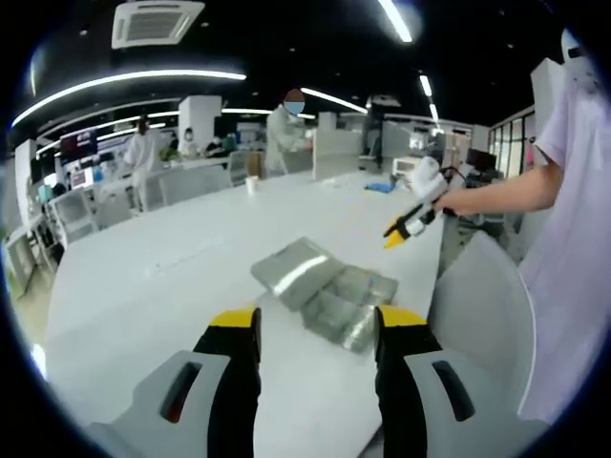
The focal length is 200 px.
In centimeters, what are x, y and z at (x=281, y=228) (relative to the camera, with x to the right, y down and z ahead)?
(-10.8, 1.8, 68.0)

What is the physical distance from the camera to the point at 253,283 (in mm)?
417

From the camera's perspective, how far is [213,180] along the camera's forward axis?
1.153 m

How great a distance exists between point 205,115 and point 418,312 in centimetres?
531.7

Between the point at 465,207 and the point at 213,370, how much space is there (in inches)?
16.34

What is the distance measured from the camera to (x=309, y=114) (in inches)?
196.08

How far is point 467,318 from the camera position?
240 millimetres

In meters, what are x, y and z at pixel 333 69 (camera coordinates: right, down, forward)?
(0.432, -3.247, 3.370)

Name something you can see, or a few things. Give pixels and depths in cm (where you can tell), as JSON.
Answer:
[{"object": "clear plastic box", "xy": [336, 303]}, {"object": "white table", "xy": [162, 277], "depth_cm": 39.8}, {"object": "pale shirt", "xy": [573, 219]}]

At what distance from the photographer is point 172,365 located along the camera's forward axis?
0.155ft

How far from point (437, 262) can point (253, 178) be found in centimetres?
98.4

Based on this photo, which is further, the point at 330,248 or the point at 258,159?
the point at 258,159

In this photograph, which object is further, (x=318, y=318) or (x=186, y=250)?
(x=186, y=250)

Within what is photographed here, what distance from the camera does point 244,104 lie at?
4.373m

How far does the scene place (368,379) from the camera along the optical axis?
0.716 ft

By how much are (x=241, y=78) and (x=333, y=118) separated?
108.06 inches

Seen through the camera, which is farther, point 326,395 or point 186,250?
point 186,250

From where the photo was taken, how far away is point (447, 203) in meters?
0.325
